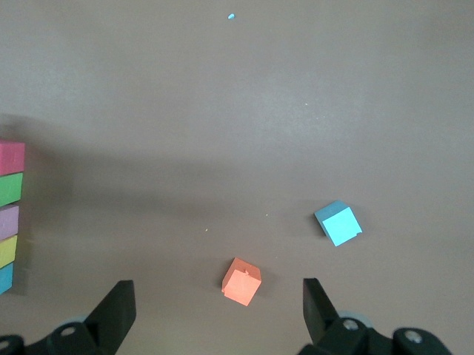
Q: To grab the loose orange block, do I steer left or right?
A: right
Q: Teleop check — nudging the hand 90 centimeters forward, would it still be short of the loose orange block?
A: No.
